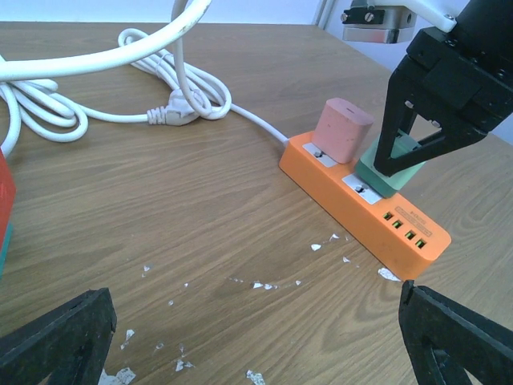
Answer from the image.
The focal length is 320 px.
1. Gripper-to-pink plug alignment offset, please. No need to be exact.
Roughly 7 cm right and 1 cm up.
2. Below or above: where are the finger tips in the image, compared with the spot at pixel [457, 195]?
In the image, the finger tips are below the spot at pixel [457, 195].
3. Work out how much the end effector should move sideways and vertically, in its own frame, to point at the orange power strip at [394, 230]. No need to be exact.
It's 11 cm right and 6 cm down.
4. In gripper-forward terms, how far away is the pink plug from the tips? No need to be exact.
Approx. 19 cm.
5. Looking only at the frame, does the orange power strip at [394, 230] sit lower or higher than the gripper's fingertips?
In the frame, the orange power strip at [394, 230] appears higher than the gripper's fingertips.
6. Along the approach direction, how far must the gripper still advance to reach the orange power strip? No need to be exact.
About 13 cm, forward only.
